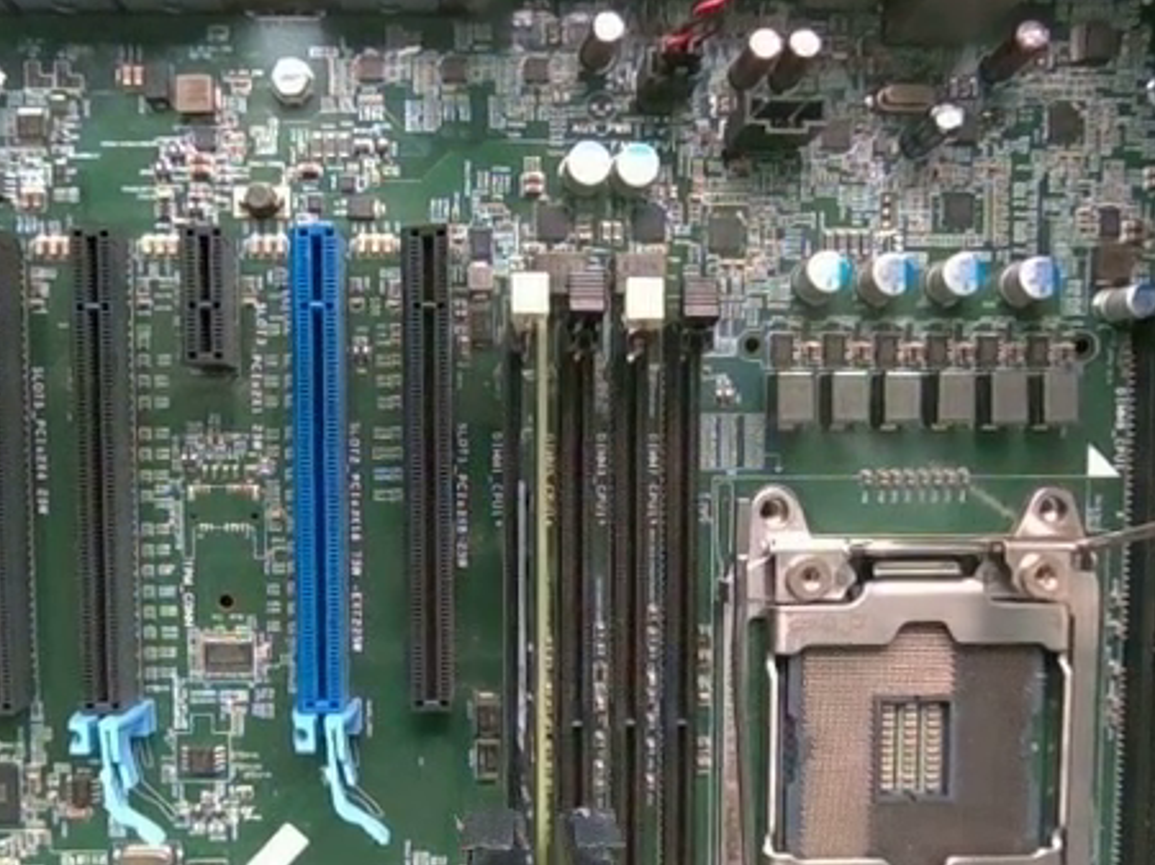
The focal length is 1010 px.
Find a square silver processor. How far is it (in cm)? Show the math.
Location: (925, 714)
Edge pixels: (741, 739), (1098, 736)
Apparent size = √((1098 - 741)² + (739 - 736)²) = 357 px
Real size ≈ 7.3 cm
Distance = focal length · real size / apparent size = 1010 · 7.3 / 357 = 20.7 cm
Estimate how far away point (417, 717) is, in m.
0.20
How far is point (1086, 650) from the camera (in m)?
0.20
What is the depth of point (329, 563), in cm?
19.0
